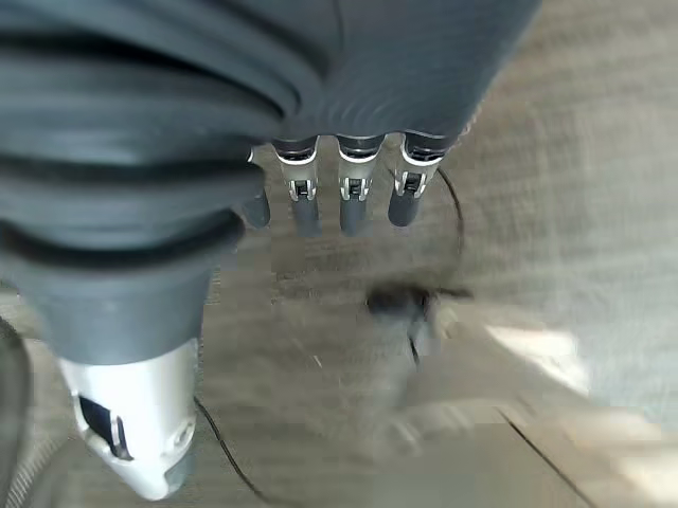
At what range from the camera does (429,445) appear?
219 millimetres

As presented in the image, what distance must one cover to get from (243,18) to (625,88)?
2.362 feet

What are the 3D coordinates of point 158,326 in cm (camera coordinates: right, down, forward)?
(-3.0, 1.0, 6.3)

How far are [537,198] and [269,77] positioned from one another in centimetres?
62.7

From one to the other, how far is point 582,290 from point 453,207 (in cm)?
24.9

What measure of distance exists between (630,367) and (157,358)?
0.742m

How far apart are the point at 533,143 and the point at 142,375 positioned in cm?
66.2

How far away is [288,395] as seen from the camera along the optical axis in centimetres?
68.6

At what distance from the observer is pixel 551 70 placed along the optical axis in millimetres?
535

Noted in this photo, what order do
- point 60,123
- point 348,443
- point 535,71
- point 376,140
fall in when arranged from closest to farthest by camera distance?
point 60,123 → point 376,140 → point 535,71 → point 348,443

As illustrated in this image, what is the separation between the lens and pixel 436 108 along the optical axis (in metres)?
0.092

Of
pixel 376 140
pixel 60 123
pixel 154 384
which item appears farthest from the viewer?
pixel 376 140

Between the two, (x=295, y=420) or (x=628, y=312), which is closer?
(x=628, y=312)

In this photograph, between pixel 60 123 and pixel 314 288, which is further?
pixel 314 288

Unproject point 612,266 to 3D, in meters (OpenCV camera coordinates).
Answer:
(0.476, -0.011, 0.546)

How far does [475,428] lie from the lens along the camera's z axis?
214 millimetres

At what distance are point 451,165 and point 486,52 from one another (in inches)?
21.79

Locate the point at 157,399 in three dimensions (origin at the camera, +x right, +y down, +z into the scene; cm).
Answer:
(-3.4, 2.6, 7.1)

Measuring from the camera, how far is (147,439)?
0.074 m

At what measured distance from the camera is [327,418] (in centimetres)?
67.4

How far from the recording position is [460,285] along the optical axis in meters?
0.596

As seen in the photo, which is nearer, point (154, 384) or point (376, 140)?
point (154, 384)

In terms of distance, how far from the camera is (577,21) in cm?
52.0
